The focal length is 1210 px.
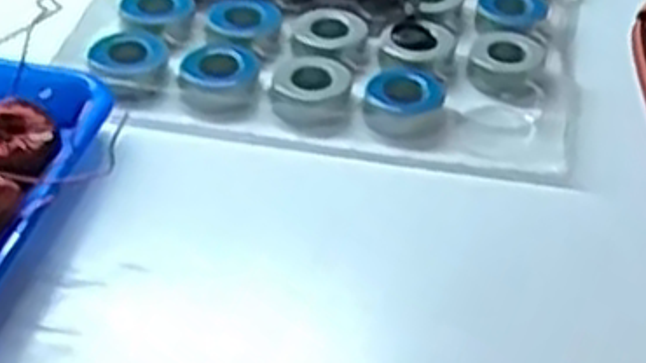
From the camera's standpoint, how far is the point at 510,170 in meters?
0.66

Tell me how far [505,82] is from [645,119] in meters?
0.08

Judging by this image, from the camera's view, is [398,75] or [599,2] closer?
[398,75]

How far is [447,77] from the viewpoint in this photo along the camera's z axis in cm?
71.1

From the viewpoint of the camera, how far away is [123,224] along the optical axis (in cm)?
62.3

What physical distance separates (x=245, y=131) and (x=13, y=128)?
0.416ft

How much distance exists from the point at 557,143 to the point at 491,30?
10.7 cm

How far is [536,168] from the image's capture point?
26.05 inches

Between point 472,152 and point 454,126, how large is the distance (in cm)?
1.9

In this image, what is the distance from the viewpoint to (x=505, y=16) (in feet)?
2.47

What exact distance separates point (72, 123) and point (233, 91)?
9.8 centimetres

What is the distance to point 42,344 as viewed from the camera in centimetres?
57.3

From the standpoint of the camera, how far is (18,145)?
0.62m

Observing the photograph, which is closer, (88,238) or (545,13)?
(88,238)

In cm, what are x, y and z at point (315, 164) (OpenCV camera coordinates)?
(-0.4, -0.9, 64.9)

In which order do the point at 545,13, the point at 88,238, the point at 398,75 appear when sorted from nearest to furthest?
1. the point at 88,238
2. the point at 398,75
3. the point at 545,13

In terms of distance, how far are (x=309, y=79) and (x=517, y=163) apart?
12.8 cm

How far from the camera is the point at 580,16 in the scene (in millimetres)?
763

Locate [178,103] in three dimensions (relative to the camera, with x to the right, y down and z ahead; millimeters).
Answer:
(-81, -44, 689)

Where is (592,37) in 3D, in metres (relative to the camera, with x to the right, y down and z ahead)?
(0.168, -0.090, 0.744)

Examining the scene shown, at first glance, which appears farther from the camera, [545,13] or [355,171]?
[545,13]

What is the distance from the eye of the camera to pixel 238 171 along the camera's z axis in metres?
0.62

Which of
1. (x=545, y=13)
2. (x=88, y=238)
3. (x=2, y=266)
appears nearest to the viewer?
(x=2, y=266)
